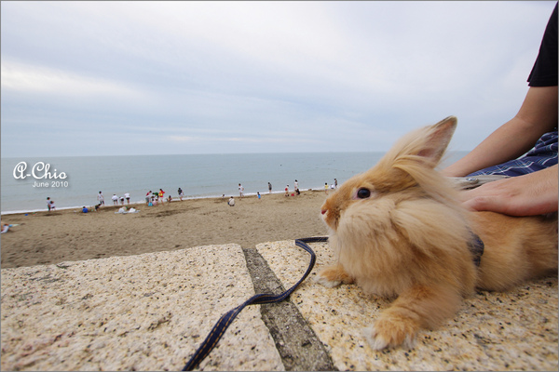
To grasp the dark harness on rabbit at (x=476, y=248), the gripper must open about 0.7 inches.
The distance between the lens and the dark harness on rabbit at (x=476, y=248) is 13.5 inches.
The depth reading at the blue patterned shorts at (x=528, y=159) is 20.5 inches.
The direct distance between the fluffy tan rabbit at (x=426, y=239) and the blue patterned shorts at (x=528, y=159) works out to 13.9 inches.
